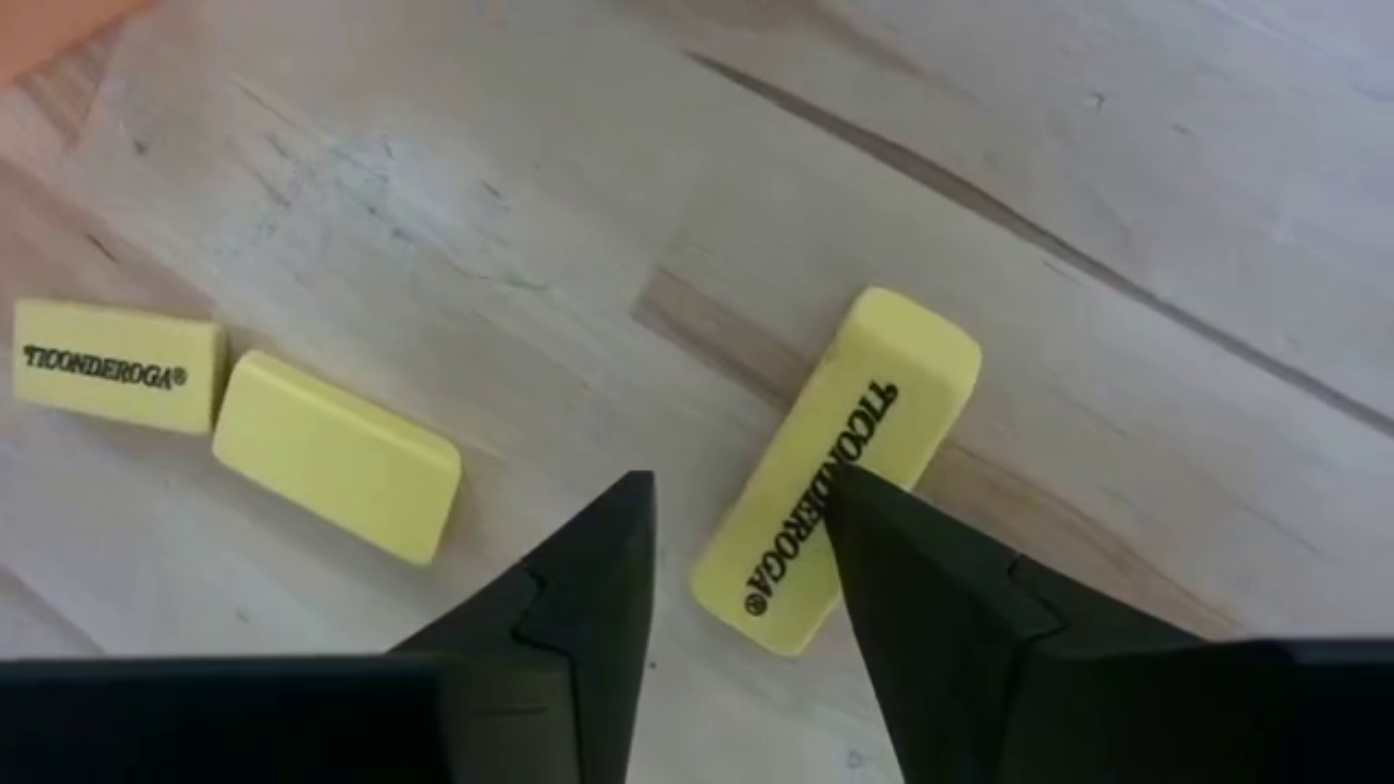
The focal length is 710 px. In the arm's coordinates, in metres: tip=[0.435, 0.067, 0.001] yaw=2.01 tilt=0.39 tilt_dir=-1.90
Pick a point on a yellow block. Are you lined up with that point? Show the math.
Yellow block: at (887, 390)
Where the gripper would land: (768, 496)
Gap right in the image: about 0.017 m
Gap up in the image: about 0.018 m
Image right, in the arm's axes = (cos(yaw), sin(yaw)) = (cos(2.01), sin(2.01)) = (-0.425, 0.905)
Image up, in the arm's axes = (-sin(yaw), cos(yaw)) = (-0.905, -0.425)
Move = gap right * image right + gap up * image up = 0.017 * (-0.425, 0.905) + 0.018 * (-0.905, -0.425) = (-0.024, 0.008) m
Goal = tip + move = (0.435, 0.067) + (-0.024, 0.008) = (0.411, 0.075) m
Length of the move = sqrt((-0.024)^2 + 0.008^2) = 0.025 m
Lined up (within 0.02 m)? 0.025 >= 0.02, so no
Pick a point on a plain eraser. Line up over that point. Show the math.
Plain eraser: at (114, 362)
Where the gripper would land: (768, 496)
Gap right in the image: about -0.132 m
Gap up in the image: about 0.020 m
Image right, in the arm's axes = (cos(yaw), sin(yaw)) = (cos(2.01), sin(2.01)) = (-0.425, 0.905)
Image up, in the arm's axes = (-sin(yaw), cos(yaw)) = (-0.905, -0.425)
Move = gap right * image right + gap up * image up = -0.132 * (-0.425, 0.905) + 0.020 * (-0.905, -0.425) = (0.038, -0.128) m
Goal = tip + move = (0.435, 0.067) + (0.038, -0.128) = (0.473, -0.061) m
Length of the move = sqrt(0.038^2 + (-0.128)^2) = 0.134 m
Lined up already (within 0.02 m)? 0.134 >= 0.02, so no
